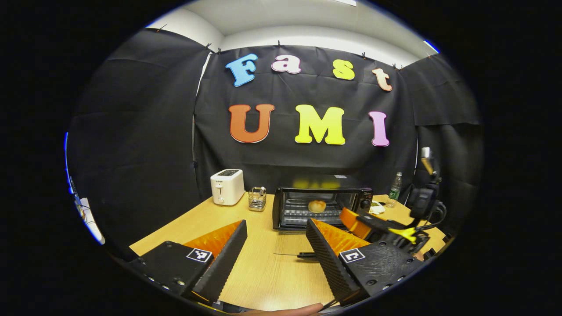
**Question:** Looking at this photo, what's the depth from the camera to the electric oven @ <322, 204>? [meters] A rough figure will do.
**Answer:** It's roughly 0.49 meters from the lens.

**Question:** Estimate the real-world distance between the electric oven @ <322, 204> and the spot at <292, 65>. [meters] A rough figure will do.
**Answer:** About 1.06 meters.

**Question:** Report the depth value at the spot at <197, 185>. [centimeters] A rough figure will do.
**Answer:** The spot at <197, 185> sits about 90 centimeters away.

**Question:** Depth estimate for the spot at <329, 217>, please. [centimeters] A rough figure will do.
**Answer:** Somewhere near 46 centimeters.

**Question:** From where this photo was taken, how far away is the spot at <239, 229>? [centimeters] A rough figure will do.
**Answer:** Approximately 12 centimeters.

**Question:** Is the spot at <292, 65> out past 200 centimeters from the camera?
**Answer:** No.

